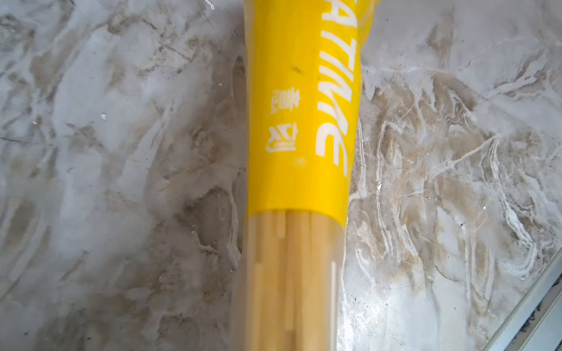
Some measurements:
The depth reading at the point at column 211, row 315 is 15.9cm.
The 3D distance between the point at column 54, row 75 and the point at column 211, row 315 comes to 16.7cm.
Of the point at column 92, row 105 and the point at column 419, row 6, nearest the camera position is the point at column 92, row 105.
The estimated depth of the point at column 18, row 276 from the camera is 14.7cm.
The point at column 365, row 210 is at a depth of 20.0cm.
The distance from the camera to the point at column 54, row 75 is 18.5cm.
